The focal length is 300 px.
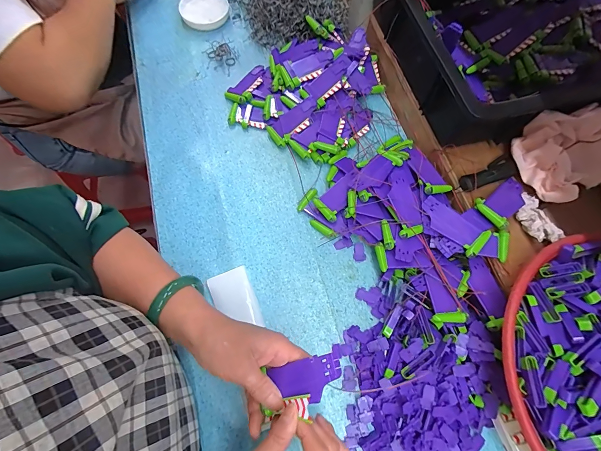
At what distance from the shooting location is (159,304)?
31.4cm

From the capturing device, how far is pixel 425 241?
0.407 meters

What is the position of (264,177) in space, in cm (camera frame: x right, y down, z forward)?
(-5.7, -7.6, 47.5)

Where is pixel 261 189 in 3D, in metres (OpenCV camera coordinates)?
(-0.060, -0.056, 0.469)

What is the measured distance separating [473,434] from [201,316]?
352 millimetres

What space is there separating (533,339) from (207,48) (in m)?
0.651

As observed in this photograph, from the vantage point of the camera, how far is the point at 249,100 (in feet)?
1.686

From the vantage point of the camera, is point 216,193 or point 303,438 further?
point 216,193

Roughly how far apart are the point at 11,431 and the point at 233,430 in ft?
0.826

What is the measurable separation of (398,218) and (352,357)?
190mm

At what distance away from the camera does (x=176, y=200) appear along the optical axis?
1.501 feet

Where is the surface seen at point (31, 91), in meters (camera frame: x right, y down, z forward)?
(-0.402, -0.200, 0.452)

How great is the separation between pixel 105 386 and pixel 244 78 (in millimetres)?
497

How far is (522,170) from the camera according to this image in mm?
414

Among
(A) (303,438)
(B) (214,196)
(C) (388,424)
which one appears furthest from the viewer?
(B) (214,196)

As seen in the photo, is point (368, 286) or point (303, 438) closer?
point (303, 438)

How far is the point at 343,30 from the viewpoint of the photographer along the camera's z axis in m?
0.586

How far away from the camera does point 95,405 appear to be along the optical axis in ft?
0.650

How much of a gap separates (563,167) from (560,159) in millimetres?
11

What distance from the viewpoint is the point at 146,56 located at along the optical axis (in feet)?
1.814

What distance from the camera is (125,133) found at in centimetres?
66.7

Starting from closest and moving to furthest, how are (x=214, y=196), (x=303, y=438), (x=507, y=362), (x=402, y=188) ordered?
(x=303, y=438) → (x=507, y=362) → (x=402, y=188) → (x=214, y=196)

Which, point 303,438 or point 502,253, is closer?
point 303,438
